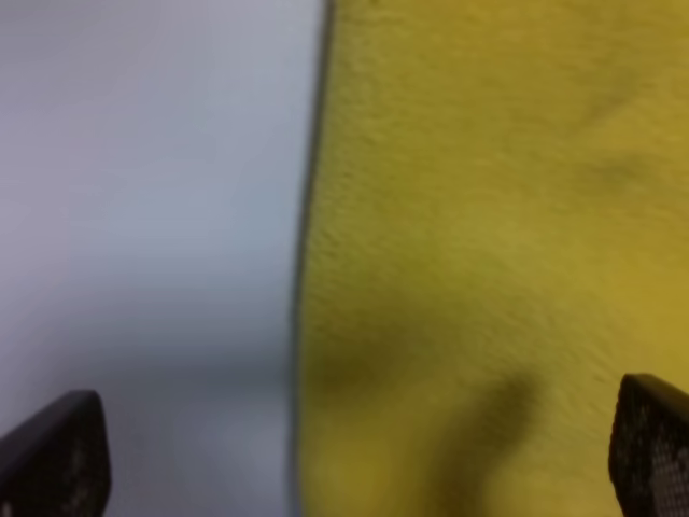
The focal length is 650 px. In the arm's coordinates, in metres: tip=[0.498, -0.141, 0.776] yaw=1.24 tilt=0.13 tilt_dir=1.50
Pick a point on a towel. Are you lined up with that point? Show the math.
Towel: at (484, 247)
Going straight down, the gripper lands at: (335, 339)
Offset right in the image ≈ 0.034 m
Offset up in the image ≈ 0.021 m
Image right, in the arm's axes = (cos(yaw), sin(yaw)) = (cos(1.24), sin(1.24)) = (0.325, 0.946)
Image up, in the arm's axes = (-sin(yaw), cos(yaw)) = (-0.946, 0.325)
Move = offset right × image right + offset up × image up = 0.034 × (0.325, 0.946) + 0.021 × (-0.946, 0.325) = (-0.009, 0.039) m
Target = tip + move = (0.498, -0.141) + (-0.009, 0.039) = (0.489, -0.102) m
Length of the move = √((-0.009)² + 0.039²) = 0.040 m
Lined up (within 0.02 m)? 0.040 ≥ 0.02, so no
